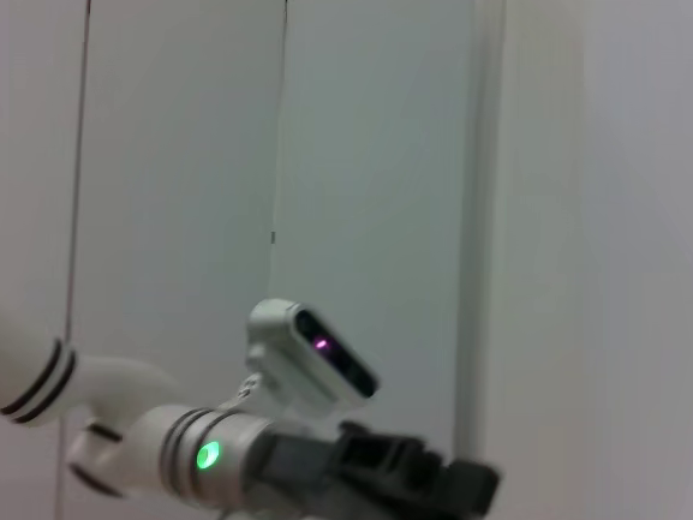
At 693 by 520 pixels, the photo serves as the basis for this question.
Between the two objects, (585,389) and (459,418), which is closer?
(585,389)

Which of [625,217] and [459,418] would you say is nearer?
[625,217]

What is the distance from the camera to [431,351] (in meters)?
1.454

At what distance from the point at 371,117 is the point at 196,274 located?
1.572 ft

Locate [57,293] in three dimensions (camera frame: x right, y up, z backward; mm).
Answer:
(-572, -66, -1462)

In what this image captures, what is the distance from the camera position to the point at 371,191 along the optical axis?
1.467 metres

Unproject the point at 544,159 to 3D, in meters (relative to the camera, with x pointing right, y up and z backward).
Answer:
(0.298, 0.152, -1.091)

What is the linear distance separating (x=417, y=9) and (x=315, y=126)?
1.005ft

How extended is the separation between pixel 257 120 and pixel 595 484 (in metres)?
0.965

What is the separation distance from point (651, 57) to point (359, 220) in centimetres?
76.8

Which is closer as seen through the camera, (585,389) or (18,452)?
(585,389)

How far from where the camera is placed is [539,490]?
3.550 ft

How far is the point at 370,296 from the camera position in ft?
4.789

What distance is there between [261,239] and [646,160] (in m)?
0.883

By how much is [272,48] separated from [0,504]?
1.030m

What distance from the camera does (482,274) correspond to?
1.397 m

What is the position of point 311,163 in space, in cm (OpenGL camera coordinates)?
(-7.1, 19.6, -147.7)

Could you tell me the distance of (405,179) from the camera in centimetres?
146.5

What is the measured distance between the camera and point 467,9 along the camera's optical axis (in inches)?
56.49

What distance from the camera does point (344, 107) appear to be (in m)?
1.470

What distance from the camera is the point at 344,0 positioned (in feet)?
4.767
